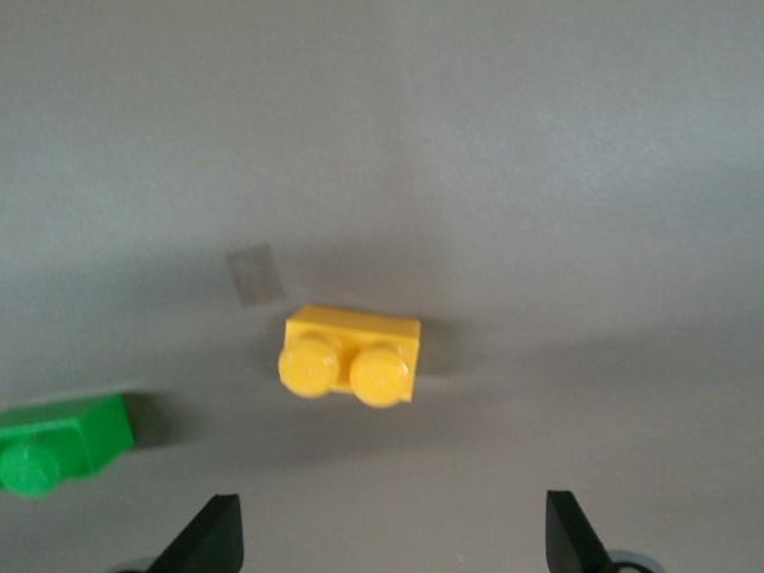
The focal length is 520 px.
which direction does the green brick at <60, 445> need to be dragged to reach the yellow block at <350, 354>, right or left? right
Toward the green brick at <60, 445>, does the yellow block at <350, 354> need to move up or down in the image? down
Will the fingertips go beyond the green brick at <60, 445> if the gripper is pushed forward 0.2m? Yes
